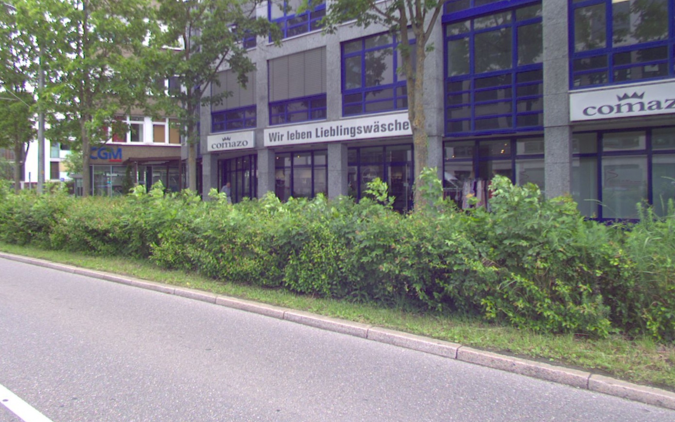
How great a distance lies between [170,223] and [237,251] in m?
2.03

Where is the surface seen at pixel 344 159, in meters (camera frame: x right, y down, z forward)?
(0.23, -1.88, 18.10)

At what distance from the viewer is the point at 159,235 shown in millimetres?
8392

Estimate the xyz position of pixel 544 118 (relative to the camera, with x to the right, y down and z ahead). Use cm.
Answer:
(592, -260, 1447)

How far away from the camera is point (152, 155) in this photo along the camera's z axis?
3172cm

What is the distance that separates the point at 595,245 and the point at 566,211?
1.40 ft

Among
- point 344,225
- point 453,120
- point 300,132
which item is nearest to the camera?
point 344,225

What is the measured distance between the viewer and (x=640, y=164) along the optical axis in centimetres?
1538

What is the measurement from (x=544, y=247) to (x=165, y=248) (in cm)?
583

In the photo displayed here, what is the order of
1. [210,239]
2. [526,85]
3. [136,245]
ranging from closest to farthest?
[210,239] < [136,245] < [526,85]

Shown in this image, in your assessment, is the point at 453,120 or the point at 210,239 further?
the point at 453,120

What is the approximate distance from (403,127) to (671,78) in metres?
7.02

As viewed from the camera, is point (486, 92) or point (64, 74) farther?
point (64, 74)

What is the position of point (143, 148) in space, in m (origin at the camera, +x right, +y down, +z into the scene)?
(-13.18, -4.05, 31.42)

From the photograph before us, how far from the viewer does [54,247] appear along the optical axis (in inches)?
411

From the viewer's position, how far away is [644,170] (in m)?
15.1

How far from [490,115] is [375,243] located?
36.7 ft

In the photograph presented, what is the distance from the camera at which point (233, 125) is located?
21376 mm

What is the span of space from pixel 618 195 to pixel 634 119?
11.4 feet

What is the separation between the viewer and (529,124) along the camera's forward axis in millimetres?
14849

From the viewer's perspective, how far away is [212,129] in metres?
22.2

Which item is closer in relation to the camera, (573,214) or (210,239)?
(573,214)

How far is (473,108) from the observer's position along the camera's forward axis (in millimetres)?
15661
